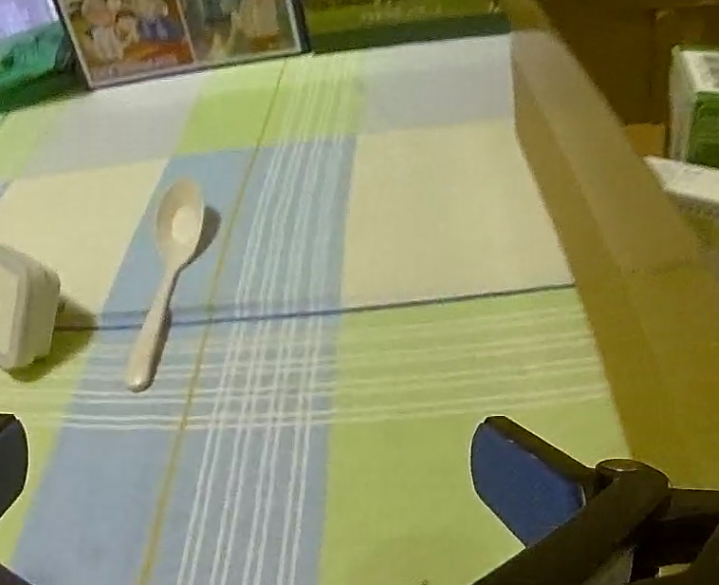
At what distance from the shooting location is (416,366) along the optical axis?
0.358m

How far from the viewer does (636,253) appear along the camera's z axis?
25.7 cm

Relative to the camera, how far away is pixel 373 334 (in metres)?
0.377

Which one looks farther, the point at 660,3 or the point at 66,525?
the point at 660,3

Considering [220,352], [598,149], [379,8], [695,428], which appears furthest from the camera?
[379,8]

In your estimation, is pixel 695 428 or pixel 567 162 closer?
pixel 695 428

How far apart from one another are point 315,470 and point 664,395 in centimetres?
15.9

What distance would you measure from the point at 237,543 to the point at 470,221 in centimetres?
23.7

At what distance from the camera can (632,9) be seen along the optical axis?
41.5 cm

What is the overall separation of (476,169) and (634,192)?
0.741ft

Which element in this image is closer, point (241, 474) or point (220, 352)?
point (241, 474)

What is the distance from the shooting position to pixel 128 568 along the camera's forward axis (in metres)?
0.288

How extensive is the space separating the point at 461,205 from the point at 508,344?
4.59 inches

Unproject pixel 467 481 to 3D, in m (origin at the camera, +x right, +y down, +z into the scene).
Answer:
(0.049, 0.083, 0.305)

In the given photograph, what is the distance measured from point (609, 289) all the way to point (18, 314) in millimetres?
310

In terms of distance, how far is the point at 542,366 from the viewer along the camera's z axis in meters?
0.346

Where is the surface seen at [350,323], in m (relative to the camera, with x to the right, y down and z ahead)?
(-0.005, 0.017, 0.385)

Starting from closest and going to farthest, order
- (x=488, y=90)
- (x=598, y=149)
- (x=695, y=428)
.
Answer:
(x=695, y=428), (x=598, y=149), (x=488, y=90)

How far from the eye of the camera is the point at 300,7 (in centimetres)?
59.3

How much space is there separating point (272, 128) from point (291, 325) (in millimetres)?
213

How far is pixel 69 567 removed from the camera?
0.948 ft

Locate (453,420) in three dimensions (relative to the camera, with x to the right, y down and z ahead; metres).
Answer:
(0.045, 0.060, 0.330)

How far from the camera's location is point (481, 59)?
1.887 ft
